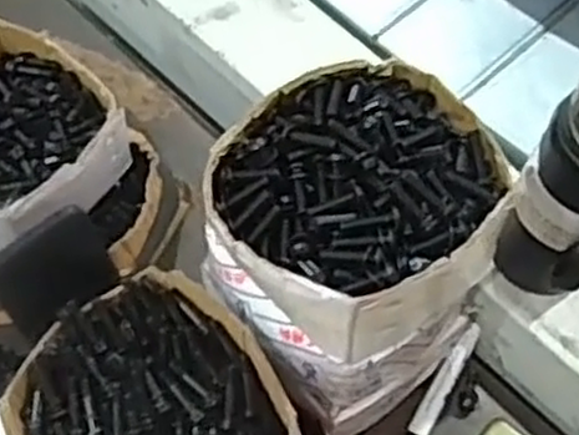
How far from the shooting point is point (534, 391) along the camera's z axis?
0.72m

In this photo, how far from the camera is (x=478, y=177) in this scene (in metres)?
0.51

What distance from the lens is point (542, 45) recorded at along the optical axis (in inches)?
31.21

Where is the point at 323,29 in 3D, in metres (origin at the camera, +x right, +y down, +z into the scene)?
(0.029, -0.165, 0.788)

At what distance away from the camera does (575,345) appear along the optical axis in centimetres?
66.0

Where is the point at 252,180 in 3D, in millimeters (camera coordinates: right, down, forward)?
(-21, -21, 504)

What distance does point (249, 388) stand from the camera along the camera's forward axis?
0.56m

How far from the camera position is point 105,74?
32.46 inches

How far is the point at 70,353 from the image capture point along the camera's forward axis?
562mm

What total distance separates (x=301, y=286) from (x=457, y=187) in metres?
0.10

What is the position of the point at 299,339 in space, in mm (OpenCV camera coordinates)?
(6, 73, 548)

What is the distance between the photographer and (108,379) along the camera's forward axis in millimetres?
559

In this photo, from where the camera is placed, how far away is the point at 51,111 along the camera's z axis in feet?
2.20

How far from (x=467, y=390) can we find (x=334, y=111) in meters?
0.29
